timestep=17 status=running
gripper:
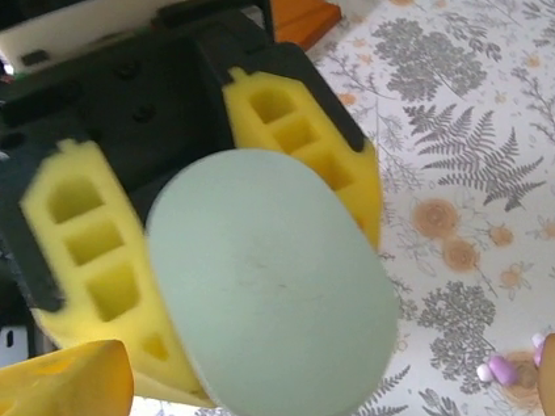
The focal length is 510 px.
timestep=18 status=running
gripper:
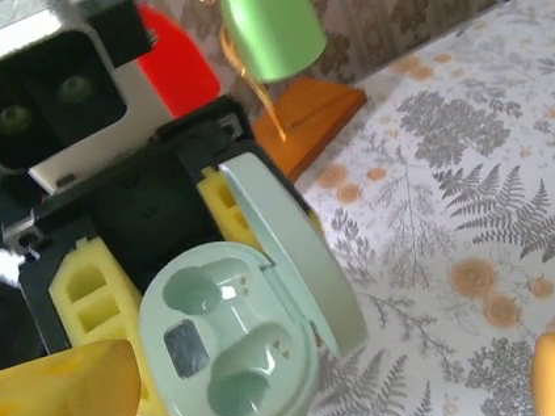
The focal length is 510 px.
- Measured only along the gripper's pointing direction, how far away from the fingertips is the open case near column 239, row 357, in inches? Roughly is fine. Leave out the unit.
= 1
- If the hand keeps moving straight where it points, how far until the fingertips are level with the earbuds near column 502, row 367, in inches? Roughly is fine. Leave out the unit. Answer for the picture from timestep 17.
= 8
